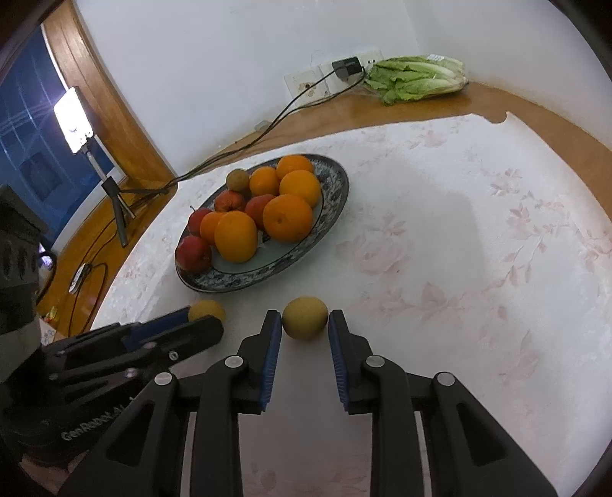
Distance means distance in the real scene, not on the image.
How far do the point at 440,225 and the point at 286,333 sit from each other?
0.122m

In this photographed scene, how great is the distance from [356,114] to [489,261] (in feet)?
1.111

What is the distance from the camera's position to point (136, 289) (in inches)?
9.31

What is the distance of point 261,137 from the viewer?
0.413 m

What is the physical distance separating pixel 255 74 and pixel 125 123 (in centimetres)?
30.8

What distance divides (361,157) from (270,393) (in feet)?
0.755

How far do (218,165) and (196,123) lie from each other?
14.6cm

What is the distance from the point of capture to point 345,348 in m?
0.087

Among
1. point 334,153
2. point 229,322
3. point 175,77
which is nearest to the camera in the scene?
point 229,322

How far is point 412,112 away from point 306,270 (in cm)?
30.9

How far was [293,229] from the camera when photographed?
15.7 centimetres

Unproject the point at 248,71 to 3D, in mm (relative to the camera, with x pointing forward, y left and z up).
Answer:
(387, 124, 405)

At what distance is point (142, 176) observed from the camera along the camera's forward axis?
43.5cm

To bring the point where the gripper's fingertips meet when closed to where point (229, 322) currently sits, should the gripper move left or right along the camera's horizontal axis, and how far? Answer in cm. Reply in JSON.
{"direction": "left", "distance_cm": 5.5}

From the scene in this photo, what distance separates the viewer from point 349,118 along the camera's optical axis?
0.339 m

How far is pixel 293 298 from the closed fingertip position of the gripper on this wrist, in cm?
2.7

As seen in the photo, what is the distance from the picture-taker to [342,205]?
162 millimetres

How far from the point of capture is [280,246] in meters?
0.180

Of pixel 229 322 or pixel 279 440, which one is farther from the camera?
pixel 229 322

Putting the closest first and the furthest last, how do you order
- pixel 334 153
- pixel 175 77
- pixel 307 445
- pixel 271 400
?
pixel 307 445 < pixel 271 400 < pixel 334 153 < pixel 175 77

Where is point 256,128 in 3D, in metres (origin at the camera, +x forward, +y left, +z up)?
(0.477, 0.113, 0.297)

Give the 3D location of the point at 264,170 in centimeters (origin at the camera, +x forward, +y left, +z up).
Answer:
(21.5, 3.9, 8.4)

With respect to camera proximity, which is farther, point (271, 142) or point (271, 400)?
point (271, 142)

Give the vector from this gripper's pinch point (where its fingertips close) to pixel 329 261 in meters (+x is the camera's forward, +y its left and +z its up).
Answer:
(0.031, -0.015, 0.034)

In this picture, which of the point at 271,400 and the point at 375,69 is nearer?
the point at 271,400

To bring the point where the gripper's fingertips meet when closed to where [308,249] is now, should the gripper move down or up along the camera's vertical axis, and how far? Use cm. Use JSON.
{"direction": "up", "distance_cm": 4.1}

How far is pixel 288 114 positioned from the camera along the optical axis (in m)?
0.481
